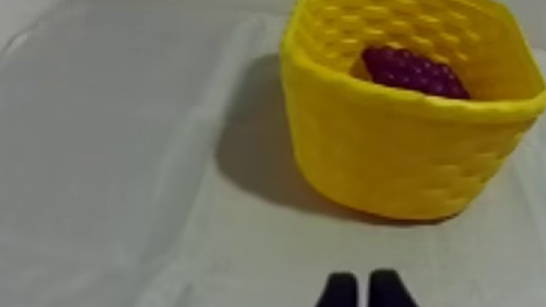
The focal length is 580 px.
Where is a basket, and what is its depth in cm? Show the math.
Location: (409, 122)
Edges: (281, 65), (529, 130)
Apparent span = sqrt((529 - 281)**2 + (130 - 65)**2) = 256 px
Actual span ~ 17.0 cm
Depth = focal length * actual span / apparent span = 580 * 17.0 / 256 = 38.5 cm
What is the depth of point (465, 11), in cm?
52.9
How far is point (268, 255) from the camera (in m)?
0.377
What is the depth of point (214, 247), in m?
0.377
